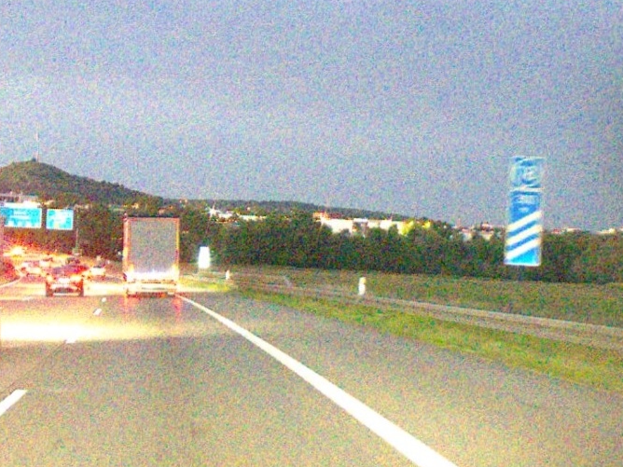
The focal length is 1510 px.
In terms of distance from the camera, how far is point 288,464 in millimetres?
11859

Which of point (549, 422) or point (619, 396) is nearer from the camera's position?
point (549, 422)

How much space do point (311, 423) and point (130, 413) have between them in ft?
6.53

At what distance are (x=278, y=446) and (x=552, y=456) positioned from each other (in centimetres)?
230

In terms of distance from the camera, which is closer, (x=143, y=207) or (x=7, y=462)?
(x=7, y=462)

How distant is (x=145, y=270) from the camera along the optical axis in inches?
2869

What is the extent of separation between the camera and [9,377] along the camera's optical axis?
67.9 feet

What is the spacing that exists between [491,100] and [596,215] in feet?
10.3

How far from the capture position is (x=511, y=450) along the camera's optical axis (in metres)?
13.0

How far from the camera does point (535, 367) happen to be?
935 inches

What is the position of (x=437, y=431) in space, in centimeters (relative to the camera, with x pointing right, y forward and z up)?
(120, 1442, -180)

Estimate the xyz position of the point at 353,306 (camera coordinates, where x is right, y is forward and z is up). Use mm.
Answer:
(1323, 47875, -2210)

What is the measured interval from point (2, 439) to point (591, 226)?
20.6m

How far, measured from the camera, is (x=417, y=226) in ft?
105

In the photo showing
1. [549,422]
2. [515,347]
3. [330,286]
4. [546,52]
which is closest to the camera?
[549,422]

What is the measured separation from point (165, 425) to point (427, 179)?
18.0 m

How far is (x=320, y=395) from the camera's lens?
18186 mm

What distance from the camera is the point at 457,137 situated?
1261 inches

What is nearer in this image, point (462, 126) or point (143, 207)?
point (462, 126)

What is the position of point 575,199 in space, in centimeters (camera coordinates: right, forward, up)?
(547, 3173, 66)

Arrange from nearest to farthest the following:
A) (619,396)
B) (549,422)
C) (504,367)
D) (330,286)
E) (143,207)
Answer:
(549,422)
(619,396)
(504,367)
(330,286)
(143,207)

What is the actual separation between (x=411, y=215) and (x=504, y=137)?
8.14 feet

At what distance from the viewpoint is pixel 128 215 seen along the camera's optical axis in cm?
7265
